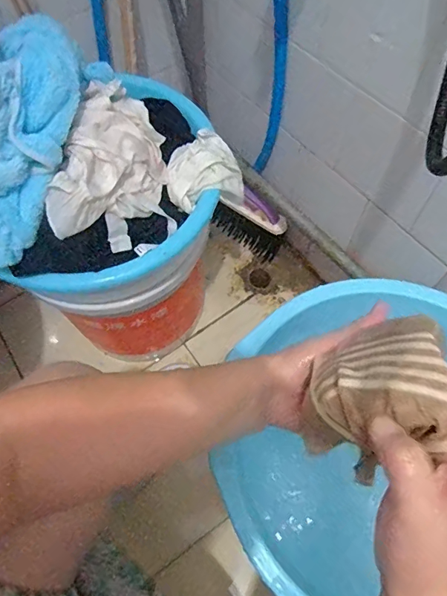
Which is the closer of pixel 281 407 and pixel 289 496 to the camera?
pixel 281 407

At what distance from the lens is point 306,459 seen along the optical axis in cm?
49.7

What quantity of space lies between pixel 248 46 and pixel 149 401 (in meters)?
0.666

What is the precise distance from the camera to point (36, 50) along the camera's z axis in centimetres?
42.4

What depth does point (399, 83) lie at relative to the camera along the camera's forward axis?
0.502 metres

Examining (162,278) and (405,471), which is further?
(162,278)

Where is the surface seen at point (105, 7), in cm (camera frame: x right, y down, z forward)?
(-18.4, -45.0, 64.7)

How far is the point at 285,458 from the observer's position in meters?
0.491

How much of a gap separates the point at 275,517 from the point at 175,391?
0.226m

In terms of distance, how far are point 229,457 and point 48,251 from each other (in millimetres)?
286

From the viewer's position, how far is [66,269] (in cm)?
47.7

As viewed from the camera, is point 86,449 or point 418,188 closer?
point 86,449

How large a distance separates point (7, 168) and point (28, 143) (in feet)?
0.106

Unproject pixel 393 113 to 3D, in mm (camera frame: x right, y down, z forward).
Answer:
(206, -225, 531)

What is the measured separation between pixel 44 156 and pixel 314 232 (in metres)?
0.467

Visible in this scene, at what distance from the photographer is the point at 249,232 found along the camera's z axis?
944 mm

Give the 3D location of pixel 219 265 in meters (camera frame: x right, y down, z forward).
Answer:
(-0.011, -0.072, 0.938)

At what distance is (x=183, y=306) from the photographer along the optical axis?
731 millimetres

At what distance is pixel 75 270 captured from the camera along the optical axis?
1.577 feet

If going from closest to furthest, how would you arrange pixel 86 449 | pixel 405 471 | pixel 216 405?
pixel 405 471
pixel 86 449
pixel 216 405

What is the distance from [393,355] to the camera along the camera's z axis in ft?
0.854

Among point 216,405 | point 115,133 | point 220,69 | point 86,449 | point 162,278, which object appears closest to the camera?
point 86,449

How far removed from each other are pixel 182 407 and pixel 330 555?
0.852 ft
